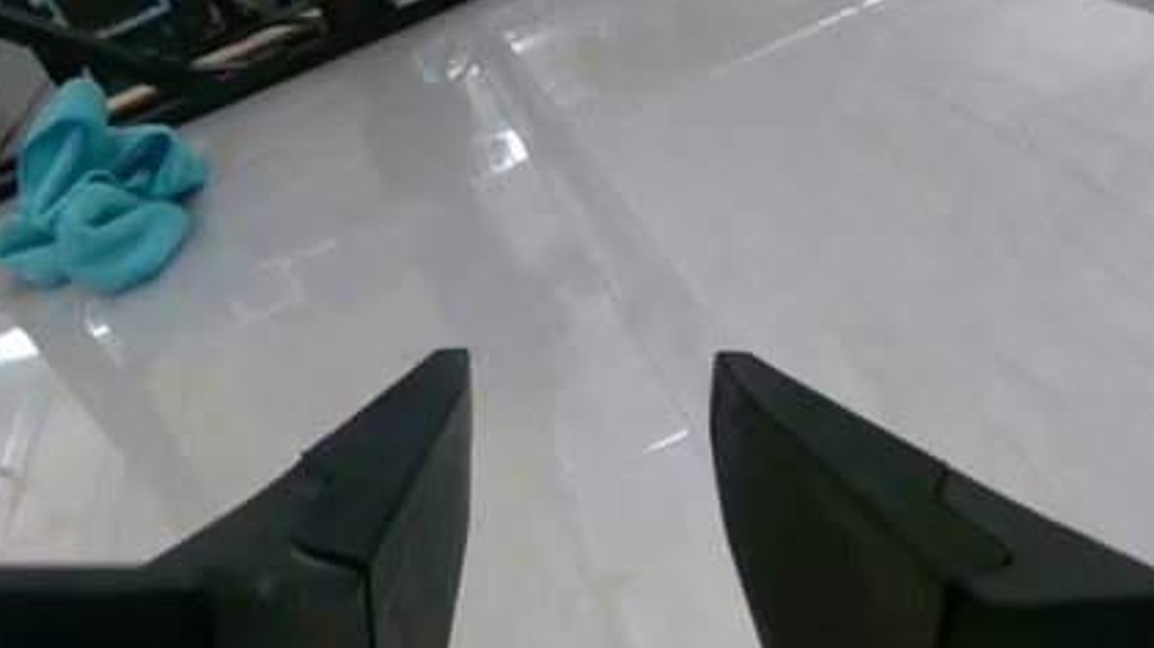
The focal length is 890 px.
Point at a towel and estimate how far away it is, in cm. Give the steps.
Position in the image: (92, 234)
Edges: (42, 284), (143, 127)
Apparent size = √((143 − 42)² + (284 − 127)²) = 187 px
Real size ≈ 11.4 cm
Distance = focal length × real size ÷ apparent size = 890 × 11.4 ÷ 187 = 54.3 cm
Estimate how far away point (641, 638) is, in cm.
24.1
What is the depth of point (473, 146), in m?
0.519
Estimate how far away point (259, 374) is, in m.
0.406
